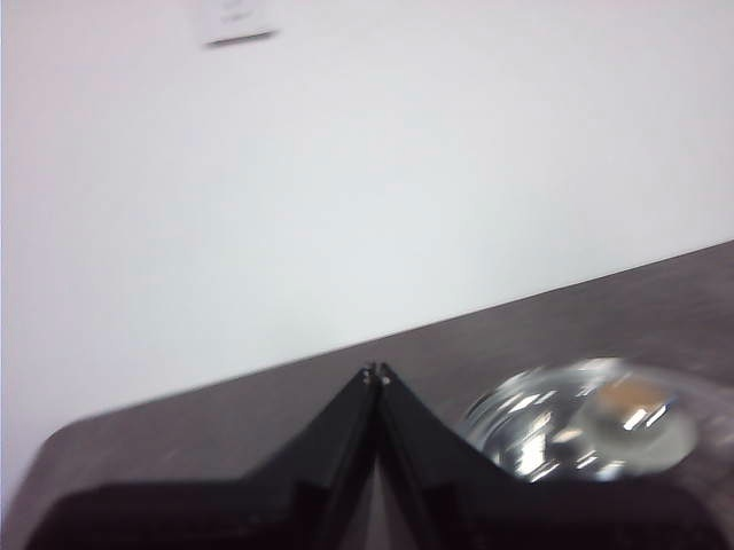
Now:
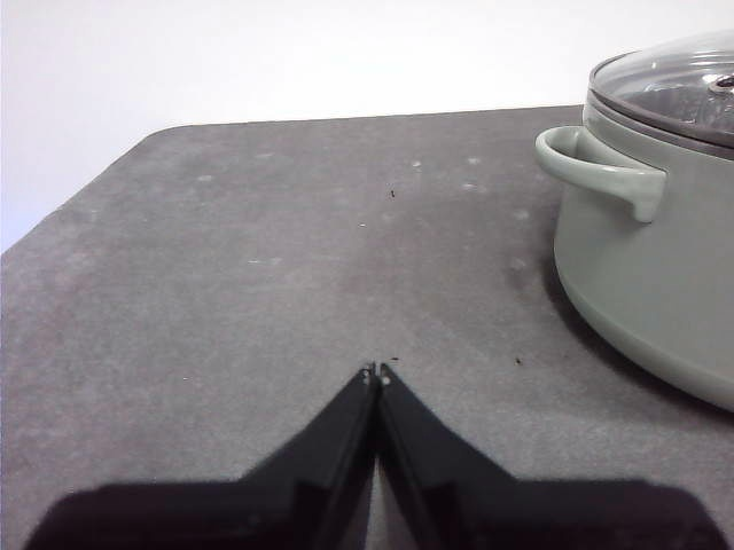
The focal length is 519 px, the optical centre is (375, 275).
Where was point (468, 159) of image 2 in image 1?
hidden
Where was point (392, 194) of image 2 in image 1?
hidden
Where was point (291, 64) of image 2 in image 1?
[177, 351]
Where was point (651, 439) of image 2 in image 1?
out of view
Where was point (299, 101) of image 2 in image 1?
[190, 378]
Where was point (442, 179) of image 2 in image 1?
hidden
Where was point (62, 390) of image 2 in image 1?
out of view
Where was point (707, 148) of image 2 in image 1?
out of view
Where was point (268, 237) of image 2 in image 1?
out of view
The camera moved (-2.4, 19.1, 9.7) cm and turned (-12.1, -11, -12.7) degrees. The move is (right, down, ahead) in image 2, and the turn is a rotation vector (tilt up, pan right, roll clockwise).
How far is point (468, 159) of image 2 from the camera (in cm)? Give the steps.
In image 1: hidden, so can't triangulate
Depth ≈ 59.7 cm
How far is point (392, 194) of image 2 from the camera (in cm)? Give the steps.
In image 1: hidden, so can't triangulate
Depth ≈ 53.1 cm
